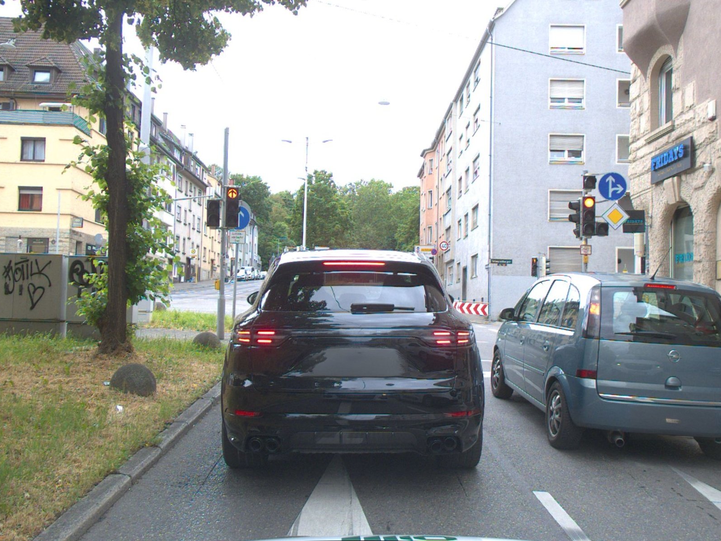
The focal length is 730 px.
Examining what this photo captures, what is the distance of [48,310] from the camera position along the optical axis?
40.3 feet

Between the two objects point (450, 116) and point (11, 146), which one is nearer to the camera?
point (11, 146)

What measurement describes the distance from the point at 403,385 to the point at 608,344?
89.6 inches

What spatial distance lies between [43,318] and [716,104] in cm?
1283

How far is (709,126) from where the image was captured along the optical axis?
46.4 feet

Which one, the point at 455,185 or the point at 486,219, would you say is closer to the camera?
the point at 486,219

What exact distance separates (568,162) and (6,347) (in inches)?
1231

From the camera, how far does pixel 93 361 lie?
31.2 feet

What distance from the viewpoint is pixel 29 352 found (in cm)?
961

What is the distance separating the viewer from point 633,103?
18077 mm

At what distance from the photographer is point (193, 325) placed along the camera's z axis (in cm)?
1780

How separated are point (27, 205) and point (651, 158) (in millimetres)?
41041

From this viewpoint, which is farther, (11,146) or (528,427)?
(11,146)

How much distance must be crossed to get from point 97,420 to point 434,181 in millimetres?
59380

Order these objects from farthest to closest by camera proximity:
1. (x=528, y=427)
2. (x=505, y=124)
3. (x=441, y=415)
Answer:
(x=505, y=124)
(x=528, y=427)
(x=441, y=415)

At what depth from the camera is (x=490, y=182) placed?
3697 cm

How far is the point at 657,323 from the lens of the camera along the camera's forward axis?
252 inches

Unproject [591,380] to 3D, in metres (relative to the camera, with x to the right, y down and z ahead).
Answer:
(1.98, 0.89, 6.23)

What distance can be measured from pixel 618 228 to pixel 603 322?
971 centimetres

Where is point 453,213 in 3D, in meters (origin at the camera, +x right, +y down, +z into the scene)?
(6.45, -3.75, 50.44)

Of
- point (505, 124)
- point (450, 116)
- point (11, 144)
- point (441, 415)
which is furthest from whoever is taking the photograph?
point (450, 116)

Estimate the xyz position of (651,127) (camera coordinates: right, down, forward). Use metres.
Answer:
(6.81, -3.18, 16.97)

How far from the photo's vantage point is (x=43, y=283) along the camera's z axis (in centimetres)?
1230
